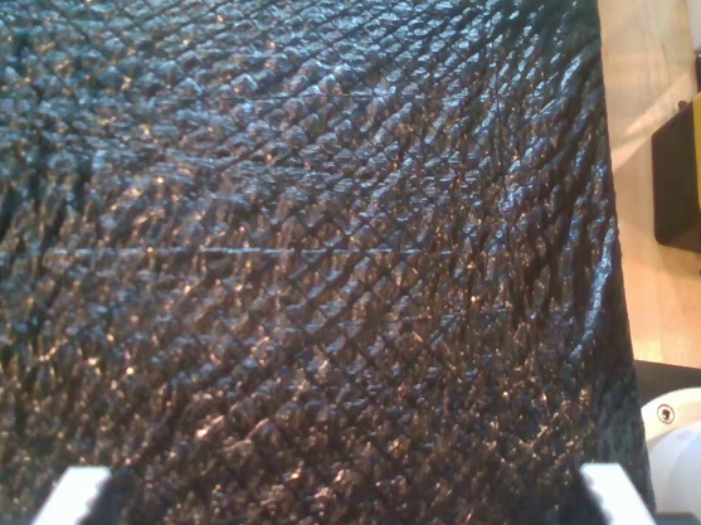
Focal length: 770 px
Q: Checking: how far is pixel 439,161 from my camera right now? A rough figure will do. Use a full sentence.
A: Seen from the camera, pixel 439,161 lies at a depth of 11 in.
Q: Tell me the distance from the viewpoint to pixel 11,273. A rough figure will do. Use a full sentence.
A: Pixel 11,273 is at a depth of 9 in.
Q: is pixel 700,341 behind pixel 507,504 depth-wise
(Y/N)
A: Y
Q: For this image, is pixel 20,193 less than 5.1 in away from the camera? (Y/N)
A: N
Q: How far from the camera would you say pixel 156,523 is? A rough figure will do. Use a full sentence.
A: In camera coordinates, pixel 156,523 has a depth of 8 in.
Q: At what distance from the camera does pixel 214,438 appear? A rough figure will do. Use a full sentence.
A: Relative to the camera, pixel 214,438 sits at a depth of 8 in.
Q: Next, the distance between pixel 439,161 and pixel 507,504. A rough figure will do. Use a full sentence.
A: Measured in 3D, the distance from pixel 439,161 to pixel 507,504 is 5 in.
